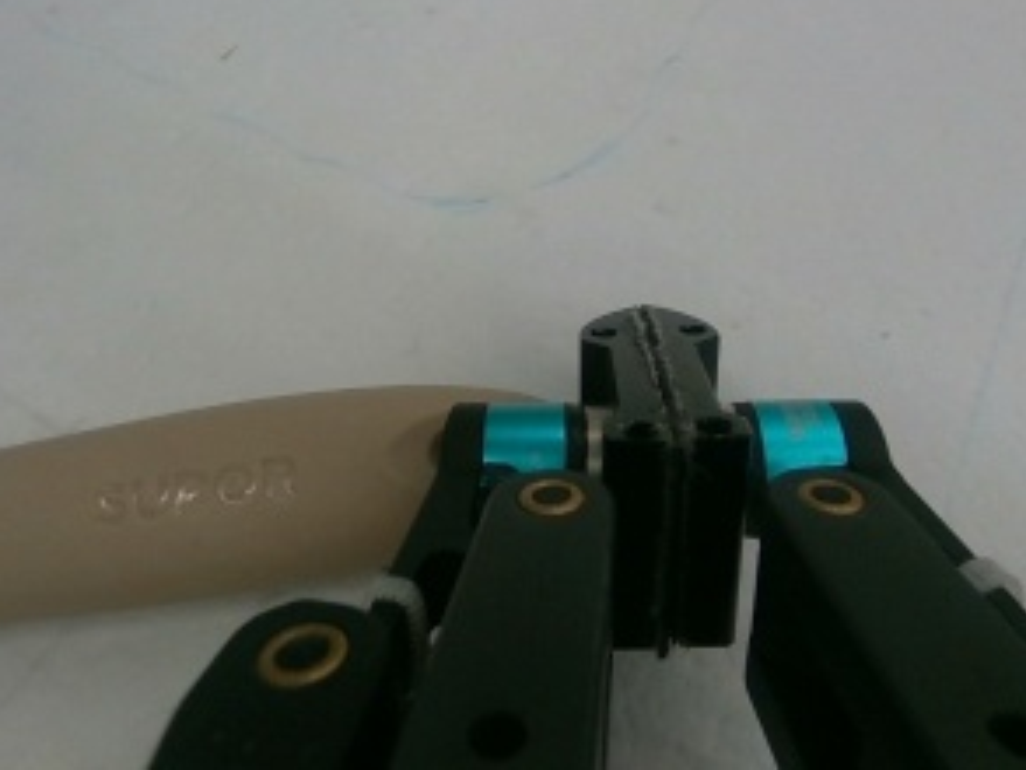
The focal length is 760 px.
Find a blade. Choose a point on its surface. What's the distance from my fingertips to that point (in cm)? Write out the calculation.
Where the fingertips would meet: pixel (623, 393), depth ≈ 11.2 cm
Blade: pixel (250, 495), depth ≈ 9.4 cm
Forward = object depth − fingertip depth = 9.4 − 11.2 = -1.8 cm
Right of the fingertips ≈ -4.7 cm
Down from the fingertips ≈ 1.2 cm
Distance = √(forward² + right² + down²) = √((-1.8)² + (-4.7)² + 1.2²) = 5.2 cm
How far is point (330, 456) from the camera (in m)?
0.09
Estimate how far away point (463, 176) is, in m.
0.13
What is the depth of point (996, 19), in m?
0.16
